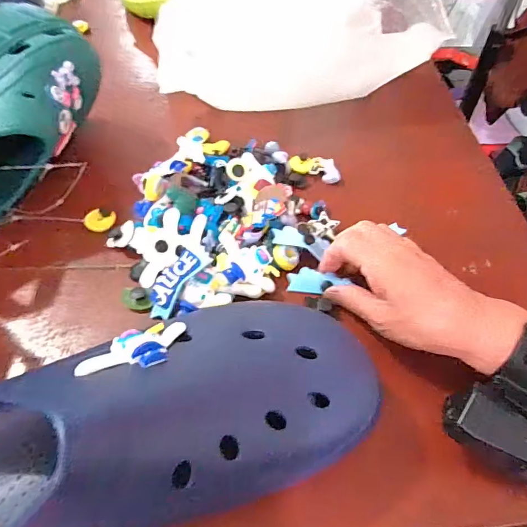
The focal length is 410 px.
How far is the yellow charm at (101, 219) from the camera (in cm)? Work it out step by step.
Endpoints: (82, 220), (116, 220)
Real size ≈ 3.0 cm
Apparent size = 116 - 82 = 34 px
Depth = focal length × real size / apparent size = 410 × 3.0 / 34 = 36.2 cm
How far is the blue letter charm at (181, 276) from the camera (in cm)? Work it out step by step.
Endpoints: (196, 253), (150, 317)
Real size ≈ 5.9 cm
Apparent size = √((196 - 150)² + (317 - 253)²) = 79 px
Depth = focal length × real size / apparent size = 410 × 5.9 / 79 = 30.6 cm
